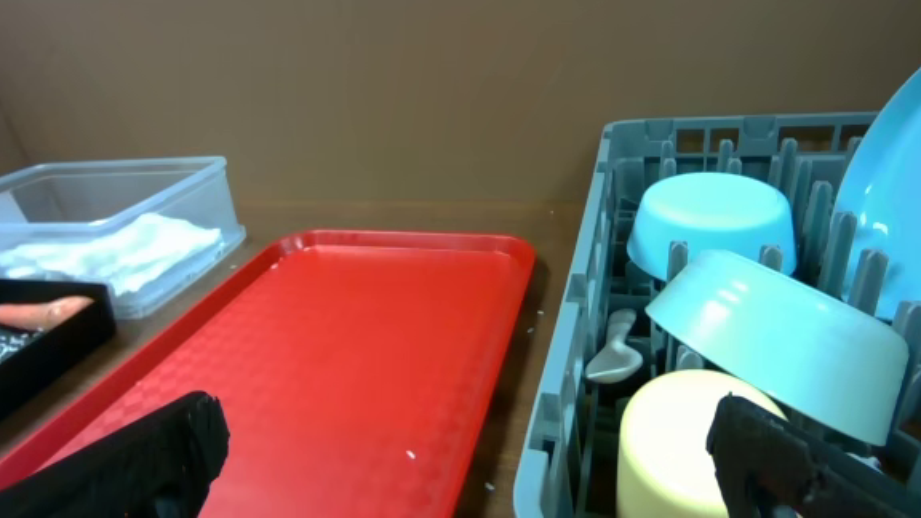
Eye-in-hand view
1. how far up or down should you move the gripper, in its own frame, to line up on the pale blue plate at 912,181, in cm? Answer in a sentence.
The up/down move of the end effector in its own frame that lines it up with the pale blue plate at 912,181 is 4.8 cm down.
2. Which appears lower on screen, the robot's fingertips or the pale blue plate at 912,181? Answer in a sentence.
In the image, the robot's fingertips appear lower than the pale blue plate at 912,181.
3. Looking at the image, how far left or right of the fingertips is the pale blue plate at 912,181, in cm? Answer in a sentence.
The TCP must translate sideways to align with the pale blue plate at 912,181, by 31.3 cm to the right.
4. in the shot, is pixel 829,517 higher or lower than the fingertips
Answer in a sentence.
In the shot, pixel 829,517 appears lower than the fingertips.
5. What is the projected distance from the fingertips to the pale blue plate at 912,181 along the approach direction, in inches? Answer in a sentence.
Along the gripper's pointing direction, the pale blue plate at 912,181 lies ahead of the fingertips by 10.8 in.
